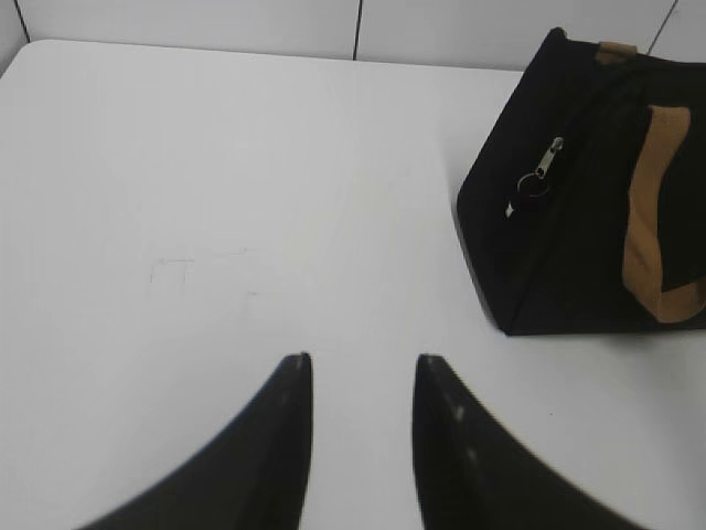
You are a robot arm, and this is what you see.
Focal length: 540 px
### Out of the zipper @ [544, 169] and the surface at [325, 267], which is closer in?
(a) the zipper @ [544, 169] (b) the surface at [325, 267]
(a) the zipper @ [544, 169]

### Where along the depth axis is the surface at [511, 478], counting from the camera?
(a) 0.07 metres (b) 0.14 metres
(a) 0.07 metres

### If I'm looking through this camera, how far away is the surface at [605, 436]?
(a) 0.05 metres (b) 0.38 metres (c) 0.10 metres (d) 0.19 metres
(b) 0.38 metres

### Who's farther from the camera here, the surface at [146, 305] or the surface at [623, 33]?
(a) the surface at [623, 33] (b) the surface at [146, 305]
(a) the surface at [623, 33]

